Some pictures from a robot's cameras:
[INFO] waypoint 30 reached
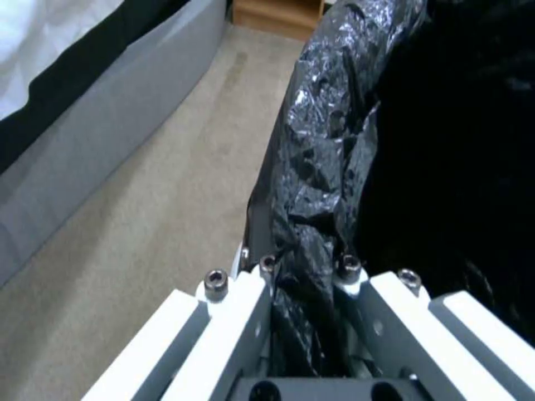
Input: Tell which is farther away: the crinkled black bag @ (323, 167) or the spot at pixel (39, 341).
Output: The spot at pixel (39, 341)
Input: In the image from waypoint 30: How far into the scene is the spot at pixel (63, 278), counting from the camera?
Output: ~52.2 centimetres
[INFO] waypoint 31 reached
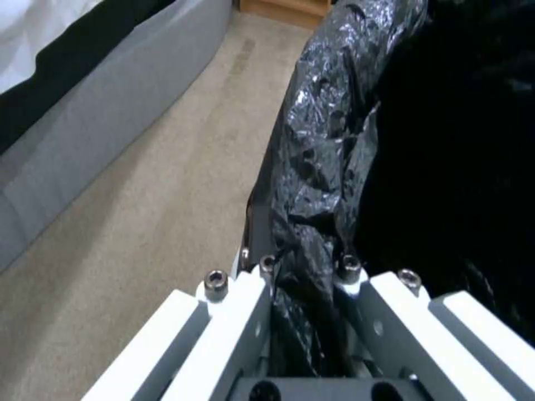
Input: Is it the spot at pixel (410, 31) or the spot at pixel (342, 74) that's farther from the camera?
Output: The spot at pixel (410, 31)
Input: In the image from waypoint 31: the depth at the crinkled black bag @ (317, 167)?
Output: ~10.8 centimetres
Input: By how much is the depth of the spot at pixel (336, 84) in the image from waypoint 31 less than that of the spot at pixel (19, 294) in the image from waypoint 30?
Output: 37.3 centimetres
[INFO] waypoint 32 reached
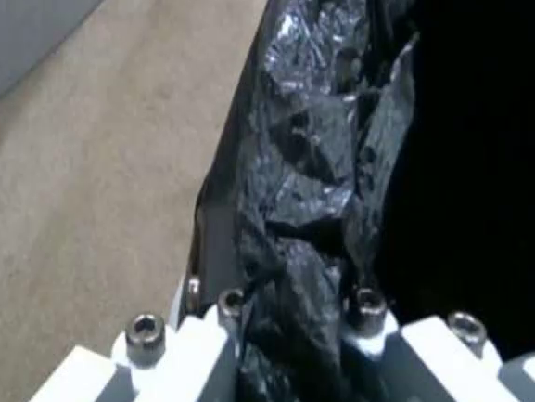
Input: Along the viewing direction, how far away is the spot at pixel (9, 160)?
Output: ~61.3 centimetres
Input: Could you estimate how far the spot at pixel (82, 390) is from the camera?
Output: ~7.6 centimetres
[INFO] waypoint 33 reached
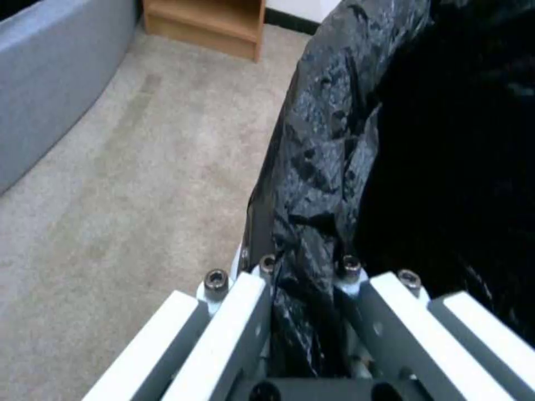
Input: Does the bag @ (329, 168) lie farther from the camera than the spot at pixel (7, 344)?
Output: No
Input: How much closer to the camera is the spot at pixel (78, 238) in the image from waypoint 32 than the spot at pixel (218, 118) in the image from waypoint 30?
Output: 28.9 centimetres
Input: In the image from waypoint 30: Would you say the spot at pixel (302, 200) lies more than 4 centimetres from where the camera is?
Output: Yes
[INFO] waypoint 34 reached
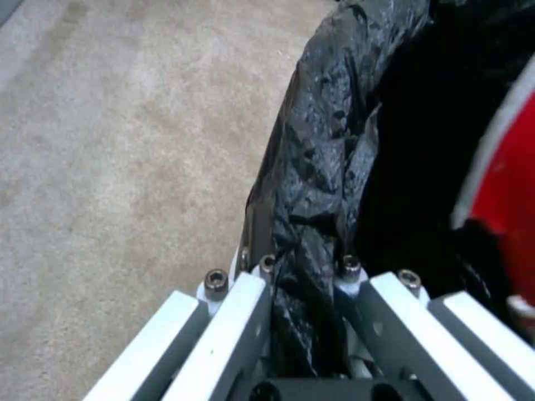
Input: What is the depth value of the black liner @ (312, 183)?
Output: ~10.5 centimetres
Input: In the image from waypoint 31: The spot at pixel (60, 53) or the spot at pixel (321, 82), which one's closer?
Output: The spot at pixel (321, 82)
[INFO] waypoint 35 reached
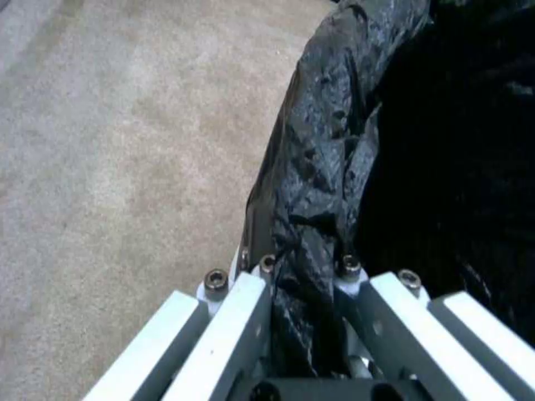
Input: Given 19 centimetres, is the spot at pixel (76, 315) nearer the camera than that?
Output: No
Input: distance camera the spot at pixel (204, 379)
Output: ~6.1 centimetres
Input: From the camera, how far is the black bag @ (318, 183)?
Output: ~10.8 centimetres
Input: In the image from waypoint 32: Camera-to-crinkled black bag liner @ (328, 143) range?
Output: ~11.0 centimetres
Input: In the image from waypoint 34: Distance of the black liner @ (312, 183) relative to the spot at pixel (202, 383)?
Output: ~6.4 centimetres
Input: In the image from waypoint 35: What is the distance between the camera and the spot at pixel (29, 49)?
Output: ~55.1 centimetres
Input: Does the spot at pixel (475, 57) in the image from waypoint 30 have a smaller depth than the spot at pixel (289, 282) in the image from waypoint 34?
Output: No
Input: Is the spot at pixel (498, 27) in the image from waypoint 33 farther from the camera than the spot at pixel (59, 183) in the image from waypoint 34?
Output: No
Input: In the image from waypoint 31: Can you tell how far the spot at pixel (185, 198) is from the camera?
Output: ~63.2 centimetres
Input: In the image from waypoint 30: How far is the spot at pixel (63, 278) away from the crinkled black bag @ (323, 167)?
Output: ~60.5 centimetres
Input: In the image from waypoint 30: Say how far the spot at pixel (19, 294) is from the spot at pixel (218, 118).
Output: ~57.2 centimetres
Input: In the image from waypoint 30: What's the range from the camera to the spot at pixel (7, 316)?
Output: ~47.3 centimetres
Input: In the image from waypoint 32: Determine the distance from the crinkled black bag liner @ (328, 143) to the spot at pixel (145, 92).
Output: ~68.4 centimetres
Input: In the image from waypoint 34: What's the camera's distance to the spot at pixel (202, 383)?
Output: ~6.0 centimetres
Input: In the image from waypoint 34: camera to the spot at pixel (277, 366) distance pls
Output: ~9.6 centimetres
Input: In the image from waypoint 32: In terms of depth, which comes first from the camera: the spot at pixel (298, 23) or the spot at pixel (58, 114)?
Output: The spot at pixel (298, 23)
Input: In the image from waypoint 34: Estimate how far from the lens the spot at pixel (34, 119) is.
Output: ~48.5 centimetres
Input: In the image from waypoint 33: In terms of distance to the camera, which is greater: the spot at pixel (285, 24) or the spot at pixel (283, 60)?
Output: The spot at pixel (285, 24)
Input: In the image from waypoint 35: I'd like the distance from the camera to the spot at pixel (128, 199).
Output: ~45.8 centimetres
